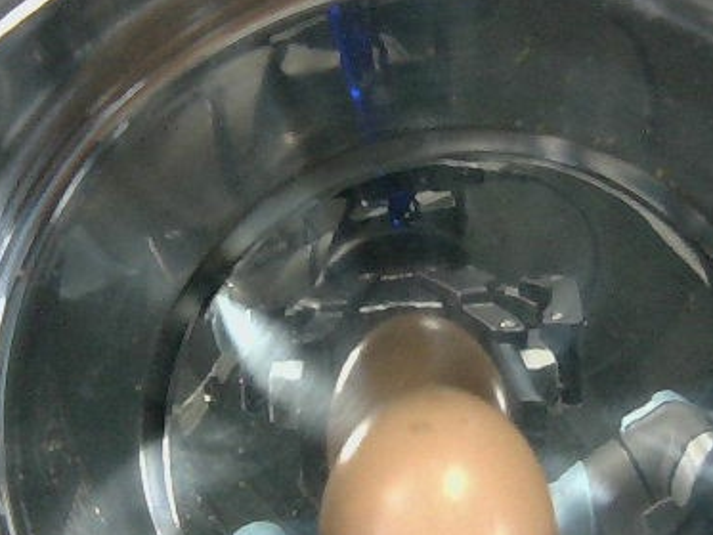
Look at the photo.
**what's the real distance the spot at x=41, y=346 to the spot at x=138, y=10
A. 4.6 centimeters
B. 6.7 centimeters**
B

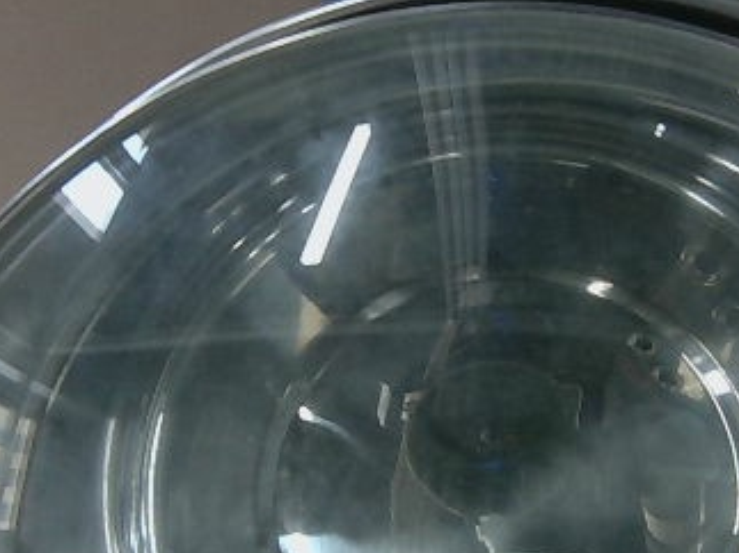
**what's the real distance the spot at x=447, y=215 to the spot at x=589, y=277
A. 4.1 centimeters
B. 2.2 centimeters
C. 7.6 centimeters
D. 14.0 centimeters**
A

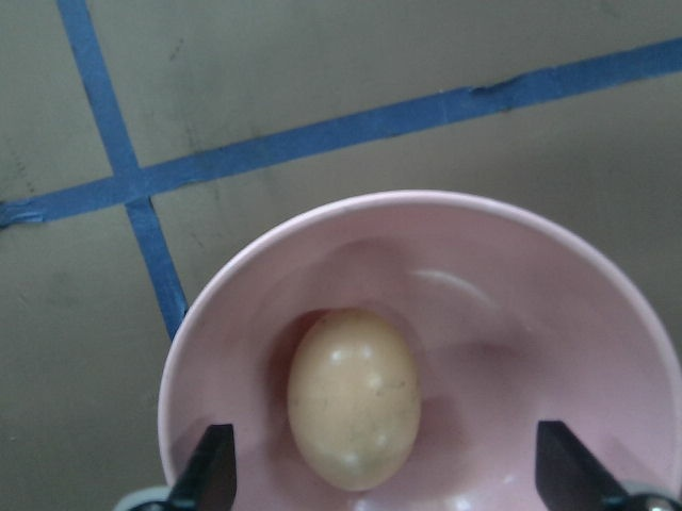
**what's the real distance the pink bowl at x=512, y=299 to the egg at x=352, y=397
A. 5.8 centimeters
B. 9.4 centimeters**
A

